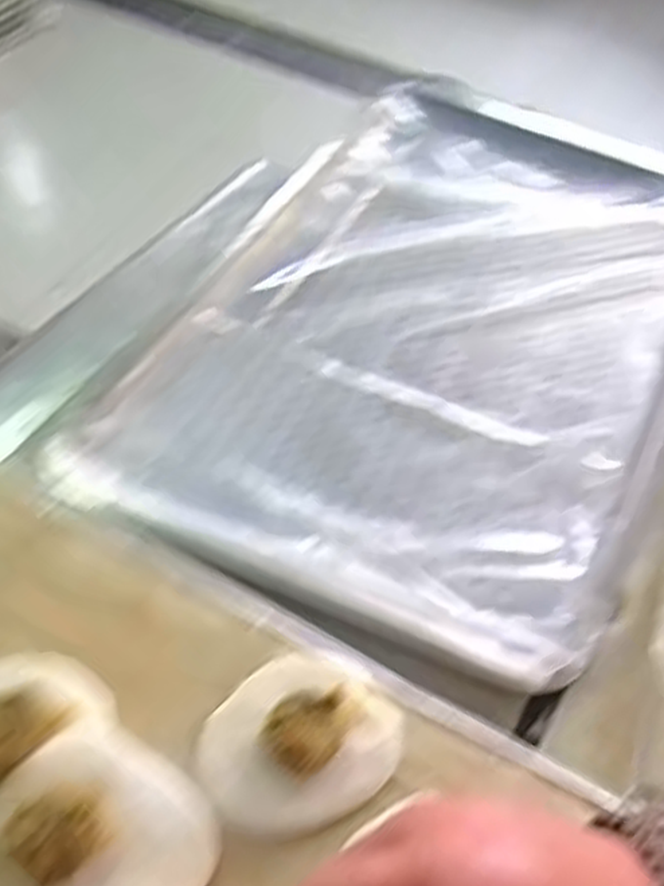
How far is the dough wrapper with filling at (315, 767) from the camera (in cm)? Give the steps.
Edges: (194, 749), (403, 747)
Real size ~ 10.5 cm
Size in the image = sqrt((403 - 194)**2 + (749 - 747)**2) = 209 px
Focal length ~ 890 px
Distance from the camera = focal length * real size / size in the image = 890 * 10.5 / 209 = 44.7 cm
